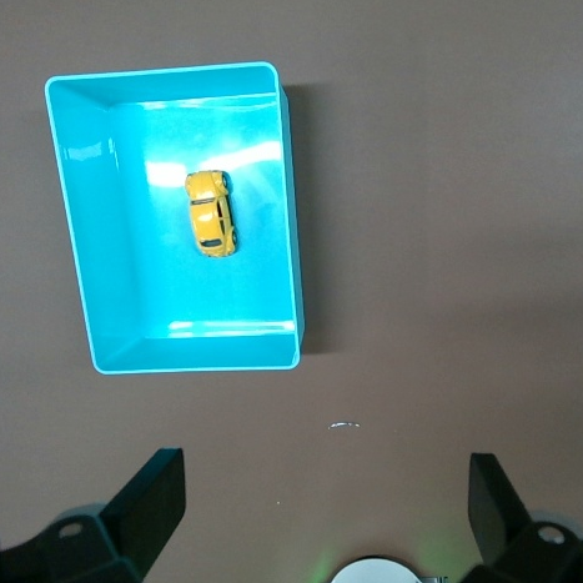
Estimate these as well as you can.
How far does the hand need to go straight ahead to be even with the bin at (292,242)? 377 millimetres.
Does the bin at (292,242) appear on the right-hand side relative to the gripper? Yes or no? No.
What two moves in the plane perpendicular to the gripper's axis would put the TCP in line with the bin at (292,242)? Left 63 millimetres, up 90 millimetres.
